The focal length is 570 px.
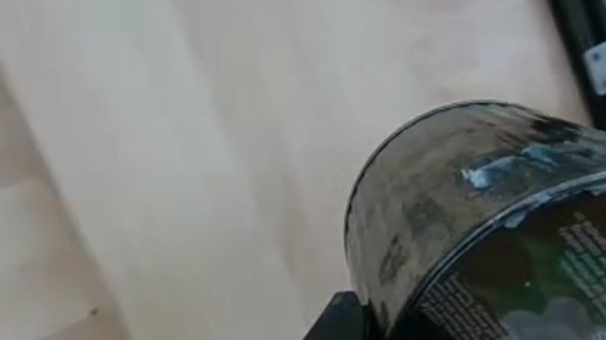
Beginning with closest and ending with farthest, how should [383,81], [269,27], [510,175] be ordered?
1. [510,175]
2. [269,27]
3. [383,81]

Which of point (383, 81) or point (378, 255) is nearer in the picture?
point (378, 255)

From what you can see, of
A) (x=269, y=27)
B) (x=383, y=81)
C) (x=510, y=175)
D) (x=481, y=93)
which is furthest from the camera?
(x=481, y=93)

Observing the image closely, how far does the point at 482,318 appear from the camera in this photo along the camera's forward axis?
0.110 meters

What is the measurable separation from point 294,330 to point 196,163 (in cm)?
8.9

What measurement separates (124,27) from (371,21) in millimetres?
130

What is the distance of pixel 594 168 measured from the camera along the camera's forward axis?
89mm

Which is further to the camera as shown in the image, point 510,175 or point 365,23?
point 365,23

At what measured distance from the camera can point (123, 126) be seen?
0.237 m

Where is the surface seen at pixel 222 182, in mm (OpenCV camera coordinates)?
(-36, 6, 254)

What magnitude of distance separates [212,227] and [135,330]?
54 millimetres

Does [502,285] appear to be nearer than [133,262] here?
Yes

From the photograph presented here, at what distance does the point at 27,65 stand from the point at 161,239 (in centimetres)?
8.6

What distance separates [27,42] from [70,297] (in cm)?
18.3

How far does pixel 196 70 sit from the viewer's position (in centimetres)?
25.6

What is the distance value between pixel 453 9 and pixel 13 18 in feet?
1.376

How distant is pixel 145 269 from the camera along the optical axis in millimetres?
231

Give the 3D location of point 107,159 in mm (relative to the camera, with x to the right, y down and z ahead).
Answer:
(-80, -4, 232)

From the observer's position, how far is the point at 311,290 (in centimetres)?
26.6

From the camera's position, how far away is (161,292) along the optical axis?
0.233 metres

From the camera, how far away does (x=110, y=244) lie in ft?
0.744

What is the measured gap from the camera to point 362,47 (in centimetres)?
30.2

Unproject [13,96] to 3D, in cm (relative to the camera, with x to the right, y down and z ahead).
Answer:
(-11.2, -2.8, 22.0)
